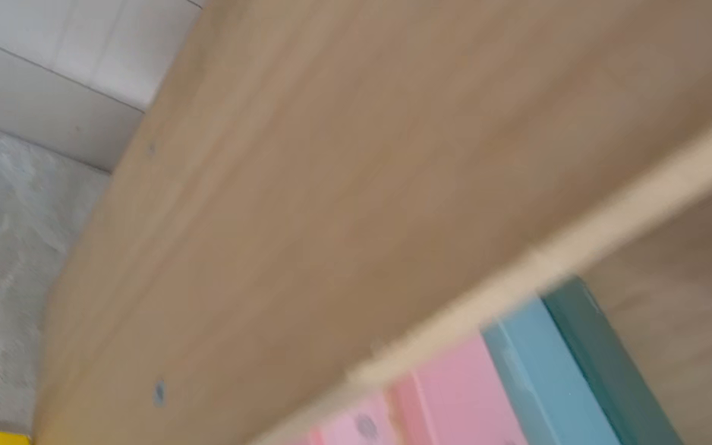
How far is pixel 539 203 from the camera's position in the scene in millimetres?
98

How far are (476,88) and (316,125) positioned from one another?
0.054 metres

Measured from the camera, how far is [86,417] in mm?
242

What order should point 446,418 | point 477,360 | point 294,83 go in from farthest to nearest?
point 477,360, point 446,418, point 294,83

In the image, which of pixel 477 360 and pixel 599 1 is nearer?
pixel 599 1

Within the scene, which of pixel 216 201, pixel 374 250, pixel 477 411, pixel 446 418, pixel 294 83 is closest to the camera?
pixel 374 250

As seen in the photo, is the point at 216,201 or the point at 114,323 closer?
the point at 216,201

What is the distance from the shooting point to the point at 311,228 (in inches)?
5.64

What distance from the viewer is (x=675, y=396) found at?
433mm

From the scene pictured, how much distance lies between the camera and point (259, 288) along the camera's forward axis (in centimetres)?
15.5

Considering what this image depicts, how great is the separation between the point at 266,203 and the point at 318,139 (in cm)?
2.8

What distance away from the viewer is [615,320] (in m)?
0.472

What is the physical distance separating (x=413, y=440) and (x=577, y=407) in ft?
0.470

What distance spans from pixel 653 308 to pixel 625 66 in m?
0.415

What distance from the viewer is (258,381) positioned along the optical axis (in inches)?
5.65

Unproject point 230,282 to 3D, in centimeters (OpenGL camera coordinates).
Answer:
(-4.3, -2.0, -16.8)

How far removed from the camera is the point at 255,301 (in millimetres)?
155

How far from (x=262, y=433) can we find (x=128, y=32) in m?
0.396

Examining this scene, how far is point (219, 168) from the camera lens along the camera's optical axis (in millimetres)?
195

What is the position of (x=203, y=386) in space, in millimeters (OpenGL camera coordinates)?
(-52, -52, -165)

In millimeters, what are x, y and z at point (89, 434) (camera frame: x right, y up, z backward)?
(-133, -100, -234)

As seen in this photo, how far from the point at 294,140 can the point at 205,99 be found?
87 millimetres

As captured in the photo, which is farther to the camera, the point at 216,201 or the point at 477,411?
the point at 477,411
